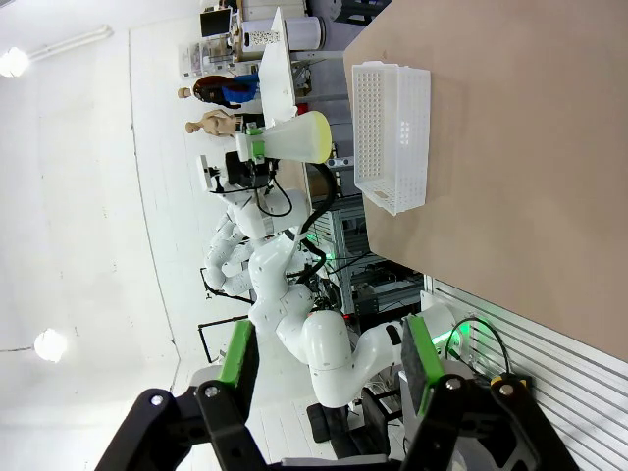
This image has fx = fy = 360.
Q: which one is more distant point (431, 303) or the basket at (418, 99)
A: point (431, 303)
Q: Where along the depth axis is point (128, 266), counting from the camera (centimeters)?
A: about 406.2 centimeters
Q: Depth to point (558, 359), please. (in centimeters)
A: about 52.7 centimeters
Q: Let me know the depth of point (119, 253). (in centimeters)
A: about 401.1 centimeters
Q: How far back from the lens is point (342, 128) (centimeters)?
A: about 334.6 centimeters
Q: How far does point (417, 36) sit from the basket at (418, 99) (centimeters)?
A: about 13.2 centimeters
